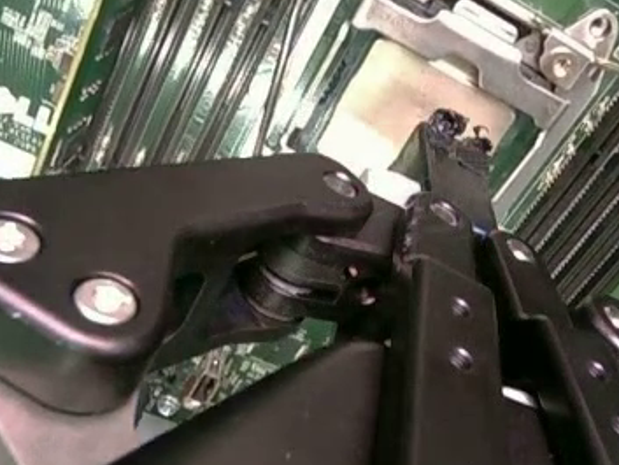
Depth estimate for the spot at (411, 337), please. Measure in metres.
0.083

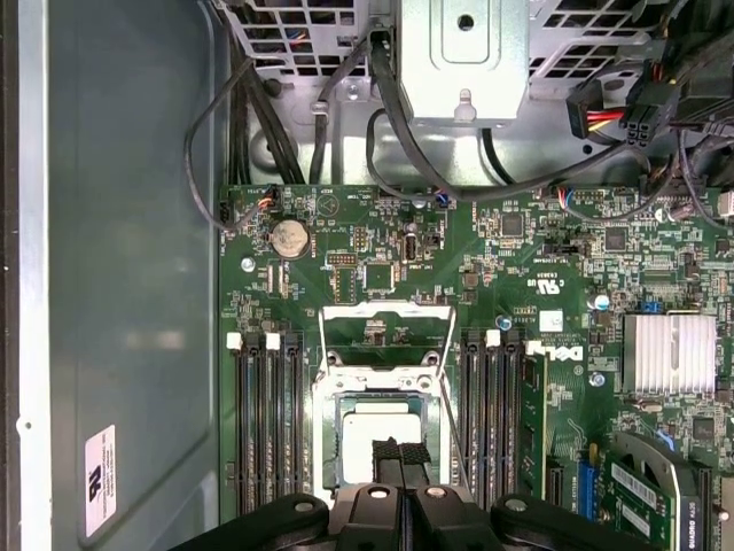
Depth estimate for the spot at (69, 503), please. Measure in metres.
0.127

